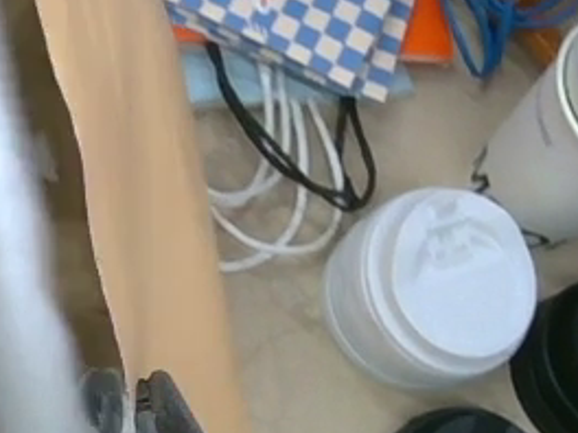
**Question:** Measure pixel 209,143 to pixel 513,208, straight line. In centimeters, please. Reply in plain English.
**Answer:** Measured point to point, pixel 209,143 and pixel 513,208 are 15.2cm apart.

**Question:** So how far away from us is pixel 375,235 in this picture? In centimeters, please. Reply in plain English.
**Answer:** In this image, the depth of pixel 375,235 is roughly 44.5cm.

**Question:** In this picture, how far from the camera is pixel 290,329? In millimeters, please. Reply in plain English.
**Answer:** The z-distance from the camera to pixel 290,329 is 465mm.

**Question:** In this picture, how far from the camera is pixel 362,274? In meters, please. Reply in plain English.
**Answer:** Pixel 362,274 has a depth from the camera of 0.440m.

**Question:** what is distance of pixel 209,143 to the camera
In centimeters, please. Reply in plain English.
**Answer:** In this image, the depth of pixel 209,143 is roughly 48.5cm.

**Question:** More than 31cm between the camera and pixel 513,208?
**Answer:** yes

